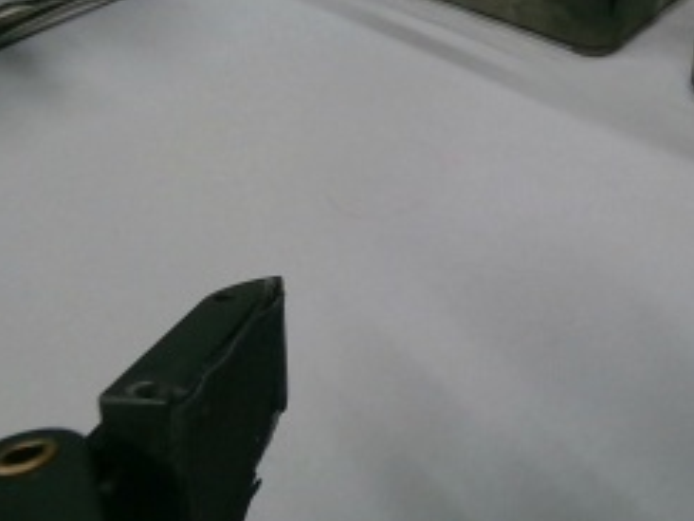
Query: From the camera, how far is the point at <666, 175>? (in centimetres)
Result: 17.0
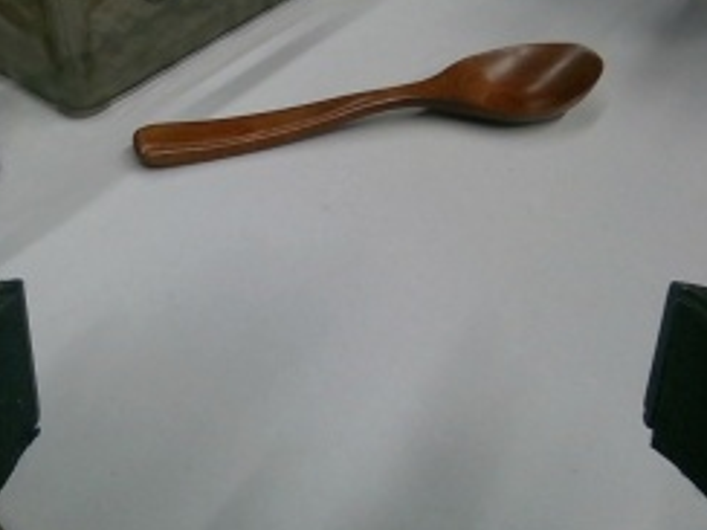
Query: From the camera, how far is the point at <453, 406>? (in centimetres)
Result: 16.5
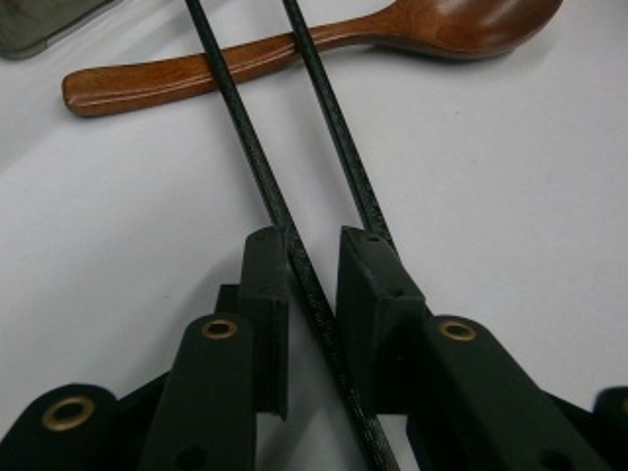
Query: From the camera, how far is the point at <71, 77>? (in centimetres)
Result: 12.8
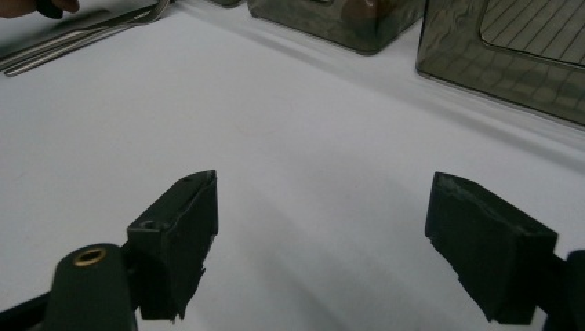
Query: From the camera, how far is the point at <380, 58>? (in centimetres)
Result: 21.7
